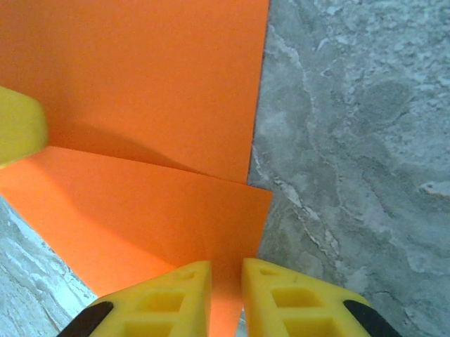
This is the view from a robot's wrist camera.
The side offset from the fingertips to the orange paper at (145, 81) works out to 3 cm left.
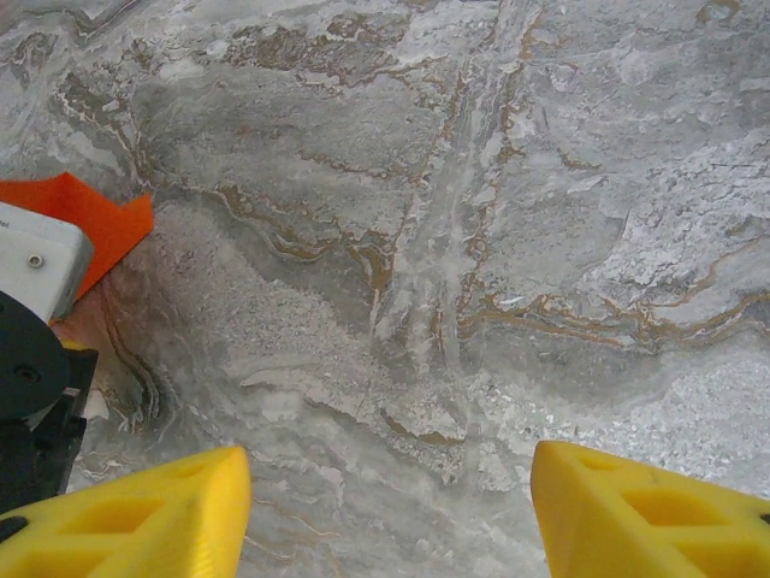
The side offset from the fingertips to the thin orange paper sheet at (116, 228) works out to 17 cm left.
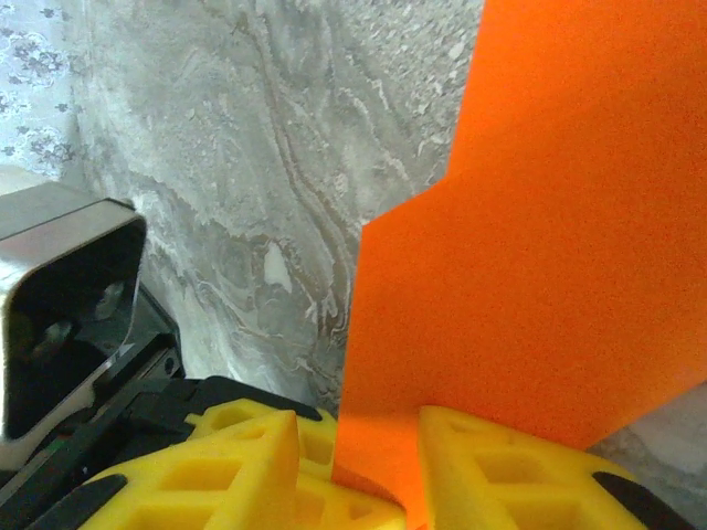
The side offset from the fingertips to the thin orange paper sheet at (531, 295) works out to 3 cm right.
